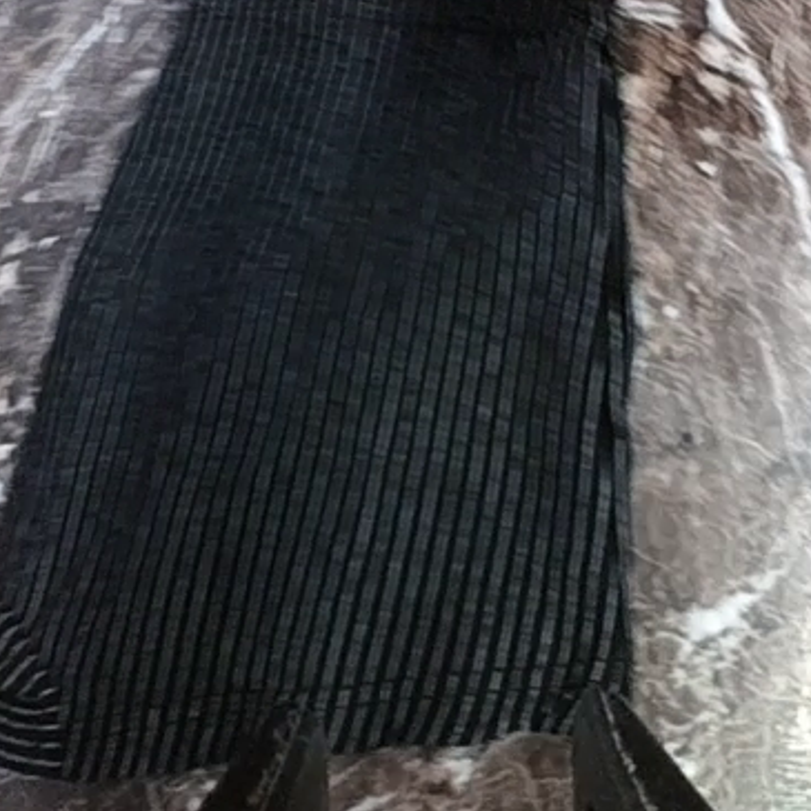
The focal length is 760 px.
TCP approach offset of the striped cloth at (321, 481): 9.7 cm.
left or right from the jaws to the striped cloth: Left.
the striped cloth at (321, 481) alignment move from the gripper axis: Left: 3.1 cm, down: 2.6 cm.
